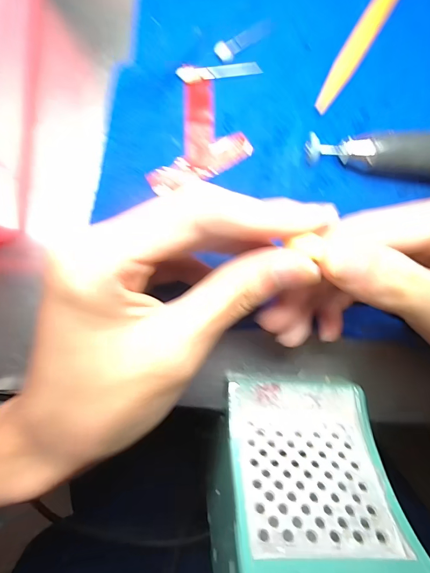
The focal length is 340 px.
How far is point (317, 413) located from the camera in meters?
0.185

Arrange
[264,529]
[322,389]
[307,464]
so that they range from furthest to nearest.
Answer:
[322,389], [307,464], [264,529]

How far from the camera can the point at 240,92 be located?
0.650 feet

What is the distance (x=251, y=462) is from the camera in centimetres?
16.2

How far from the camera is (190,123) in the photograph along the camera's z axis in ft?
0.634

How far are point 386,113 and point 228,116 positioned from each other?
3.83 inches

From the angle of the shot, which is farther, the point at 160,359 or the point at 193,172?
the point at 193,172

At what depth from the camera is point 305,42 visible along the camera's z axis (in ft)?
0.668

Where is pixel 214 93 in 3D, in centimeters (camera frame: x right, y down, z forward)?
(0.0, -11.0, 19.6)

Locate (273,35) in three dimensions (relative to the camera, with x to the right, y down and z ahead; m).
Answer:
(0.035, -0.149, 0.204)

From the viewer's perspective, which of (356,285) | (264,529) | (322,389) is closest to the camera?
(356,285)

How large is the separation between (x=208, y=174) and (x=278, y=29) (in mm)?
100

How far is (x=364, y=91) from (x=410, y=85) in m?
0.031

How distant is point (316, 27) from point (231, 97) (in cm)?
6.8

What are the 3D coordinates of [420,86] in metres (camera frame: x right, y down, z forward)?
(0.127, -0.124, 0.212)

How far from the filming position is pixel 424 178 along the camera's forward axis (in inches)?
7.67

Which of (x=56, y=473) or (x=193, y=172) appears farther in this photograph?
(x=193, y=172)

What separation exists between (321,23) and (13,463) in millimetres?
274

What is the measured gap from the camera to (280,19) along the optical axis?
0.206m

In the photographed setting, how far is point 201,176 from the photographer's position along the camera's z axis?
193mm

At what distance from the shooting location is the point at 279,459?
0.544 feet

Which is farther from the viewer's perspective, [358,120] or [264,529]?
[358,120]

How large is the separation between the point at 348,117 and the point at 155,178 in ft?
0.396
